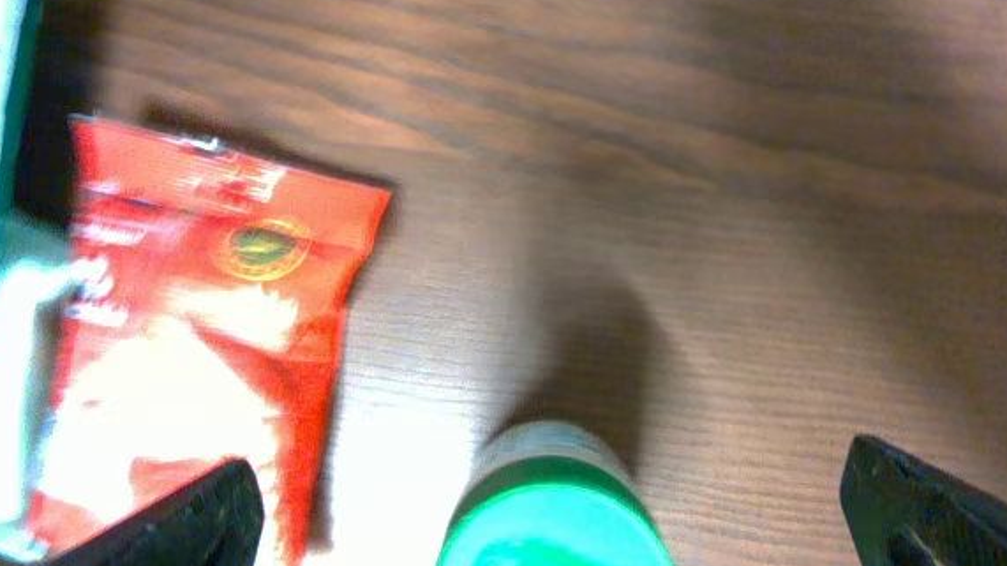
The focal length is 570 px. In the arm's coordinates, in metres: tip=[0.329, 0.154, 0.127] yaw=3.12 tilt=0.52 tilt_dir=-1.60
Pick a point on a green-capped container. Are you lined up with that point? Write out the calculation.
Green-capped container: pixel (552, 538)
Spot straight below the gripper: (539, 407)
Gap right in the picture ≈ 0.004 m
Gap up in the picture ≈ -0.022 m
Picture right, in the arm's axes = (cos(yaw), sin(yaw)) = (cos(3.12), sin(3.12)) = (-1.000, 0.022)
Picture up, in the arm's axes = (-sin(yaw), cos(yaw)) = (-0.022, -1.000)
Move = gap right × picture right + gap up × picture up = 0.004 × (-1.000, 0.022) + (-0.022) × (-0.022, -1.000) = (-0.004, 0.022) m
Target = tip + move = (0.329, 0.154) + (-0.004, 0.022) = (0.325, 0.176) m
Distance to move = √((-0.004)² + 0.022²) = 0.022 m
Lined up (within 0.02 m)? 0.022 ≥ 0.02, so no
